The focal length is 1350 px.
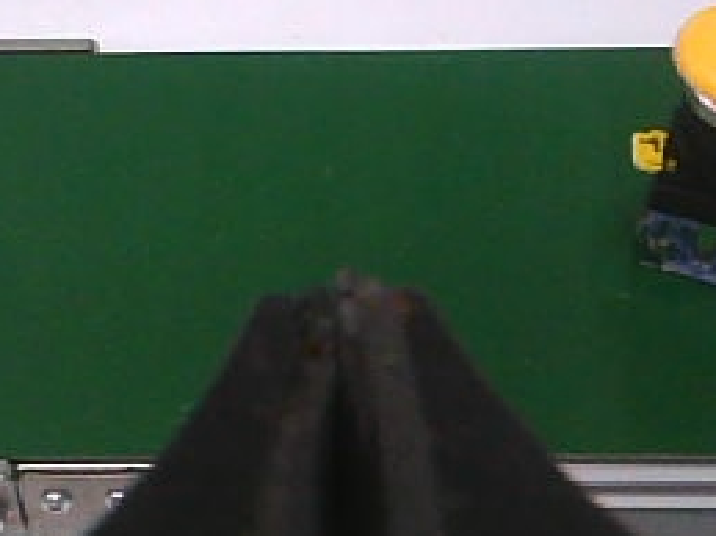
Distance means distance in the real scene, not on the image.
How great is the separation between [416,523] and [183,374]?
279 millimetres

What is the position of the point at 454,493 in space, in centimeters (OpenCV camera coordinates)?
(0.6, 1.3, 8.4)

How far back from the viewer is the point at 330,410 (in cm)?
10.1

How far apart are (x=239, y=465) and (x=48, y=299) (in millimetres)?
295

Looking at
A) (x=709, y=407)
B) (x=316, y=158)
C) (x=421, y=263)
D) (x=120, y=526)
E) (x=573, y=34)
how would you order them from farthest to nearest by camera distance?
(x=573, y=34) > (x=316, y=158) > (x=421, y=263) > (x=709, y=407) > (x=120, y=526)

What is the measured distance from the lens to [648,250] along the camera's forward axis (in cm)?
37.9

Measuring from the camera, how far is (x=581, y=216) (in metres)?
0.391

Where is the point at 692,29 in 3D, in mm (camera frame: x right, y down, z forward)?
(87, -62, 350)

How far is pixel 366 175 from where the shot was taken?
0.401m

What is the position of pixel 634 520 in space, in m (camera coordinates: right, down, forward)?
(0.079, 0.071, 0.408)

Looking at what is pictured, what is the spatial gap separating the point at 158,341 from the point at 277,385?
0.269 m

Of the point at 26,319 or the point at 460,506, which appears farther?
the point at 26,319

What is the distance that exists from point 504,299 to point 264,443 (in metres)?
0.286

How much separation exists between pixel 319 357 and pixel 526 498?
0.081 feet

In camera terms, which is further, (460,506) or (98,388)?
(98,388)

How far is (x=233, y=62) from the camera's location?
431mm

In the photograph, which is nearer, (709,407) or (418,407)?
(418,407)

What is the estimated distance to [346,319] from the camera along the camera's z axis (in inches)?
4.35

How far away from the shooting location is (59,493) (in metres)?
0.345

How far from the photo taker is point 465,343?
367 millimetres

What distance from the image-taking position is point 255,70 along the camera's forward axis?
429mm

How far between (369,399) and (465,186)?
0.301 meters

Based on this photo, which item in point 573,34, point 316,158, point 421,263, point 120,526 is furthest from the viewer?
point 573,34
